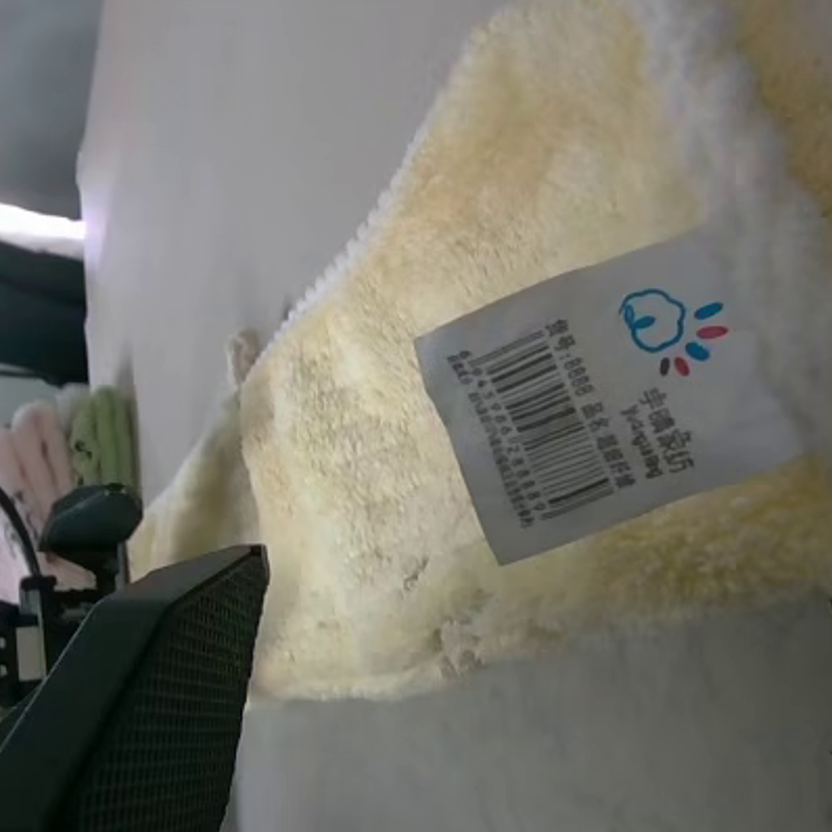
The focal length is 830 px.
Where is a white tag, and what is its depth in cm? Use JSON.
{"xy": [601, 396], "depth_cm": 8.6}
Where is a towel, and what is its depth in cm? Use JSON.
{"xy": [619, 118], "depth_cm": 10.2}
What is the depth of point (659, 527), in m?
0.100
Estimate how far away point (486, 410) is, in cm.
9.3
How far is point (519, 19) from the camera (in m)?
0.114
